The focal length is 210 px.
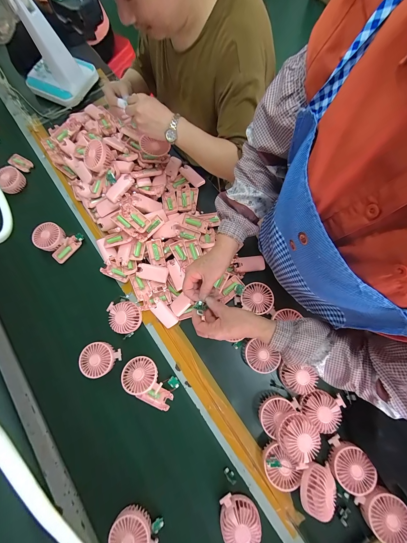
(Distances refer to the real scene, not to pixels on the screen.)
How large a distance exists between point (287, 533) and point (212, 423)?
11.28 inches

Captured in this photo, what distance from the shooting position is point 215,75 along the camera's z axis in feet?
1.515

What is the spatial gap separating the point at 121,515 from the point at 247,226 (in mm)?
713

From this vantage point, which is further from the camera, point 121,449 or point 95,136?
point 95,136

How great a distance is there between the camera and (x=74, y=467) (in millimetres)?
560

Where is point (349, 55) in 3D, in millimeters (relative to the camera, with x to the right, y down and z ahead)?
(117, -175, 171)

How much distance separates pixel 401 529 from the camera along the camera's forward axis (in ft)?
1.475

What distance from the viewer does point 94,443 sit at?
0.607m

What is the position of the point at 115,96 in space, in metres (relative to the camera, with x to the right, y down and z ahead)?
(-0.222, -0.435, 0.515)

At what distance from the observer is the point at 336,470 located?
0.482 meters

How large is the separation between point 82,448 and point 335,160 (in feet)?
2.840

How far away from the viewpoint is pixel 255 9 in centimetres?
43.0

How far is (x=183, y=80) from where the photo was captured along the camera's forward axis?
53.6cm

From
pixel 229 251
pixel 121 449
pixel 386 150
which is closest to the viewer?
pixel 386 150

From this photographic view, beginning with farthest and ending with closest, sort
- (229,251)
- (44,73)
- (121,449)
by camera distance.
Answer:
(44,73) → (121,449) → (229,251)

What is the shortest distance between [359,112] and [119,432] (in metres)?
0.855

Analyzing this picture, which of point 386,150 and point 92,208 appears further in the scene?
point 92,208

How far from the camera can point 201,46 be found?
0.462m

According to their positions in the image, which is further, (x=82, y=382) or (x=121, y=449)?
(x=82, y=382)

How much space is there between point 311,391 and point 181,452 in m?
0.385

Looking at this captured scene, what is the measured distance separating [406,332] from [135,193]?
0.648 meters

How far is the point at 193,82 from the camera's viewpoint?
1.702 ft

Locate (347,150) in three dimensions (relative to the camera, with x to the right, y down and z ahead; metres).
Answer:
(0.125, -0.107, 0.186)
